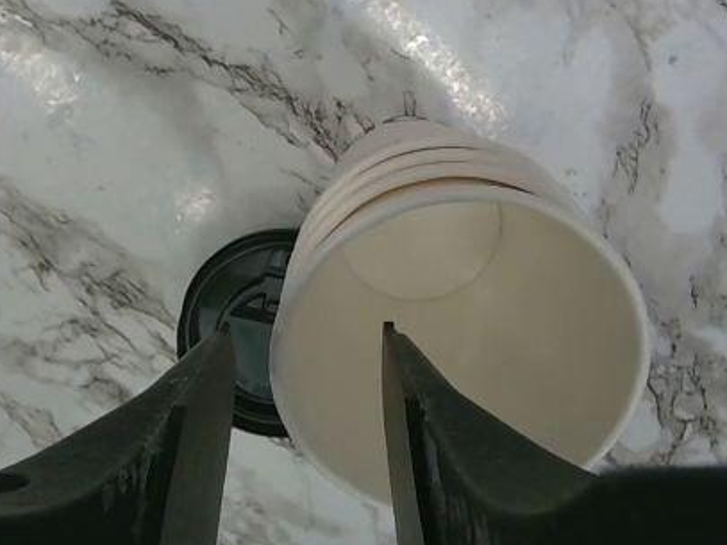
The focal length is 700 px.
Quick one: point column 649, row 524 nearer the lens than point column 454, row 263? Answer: Yes
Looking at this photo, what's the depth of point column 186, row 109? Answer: ~29.7 cm
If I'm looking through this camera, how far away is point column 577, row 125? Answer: ~30.8 cm
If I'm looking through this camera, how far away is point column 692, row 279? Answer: ~34.0 cm
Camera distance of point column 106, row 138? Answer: ~30.0 cm
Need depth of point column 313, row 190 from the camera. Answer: ~31.4 cm
